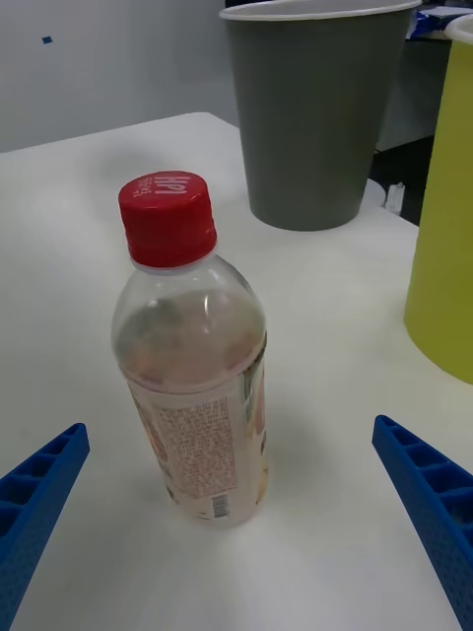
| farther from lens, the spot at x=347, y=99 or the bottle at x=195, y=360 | spot at x=347, y=99 |
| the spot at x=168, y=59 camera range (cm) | 162.8 |
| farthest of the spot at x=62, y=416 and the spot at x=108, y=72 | spot at x=108, y=72 |
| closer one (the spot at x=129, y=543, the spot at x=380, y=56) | spot at x=129, y=543 |
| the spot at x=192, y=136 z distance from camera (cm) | 82.8 |
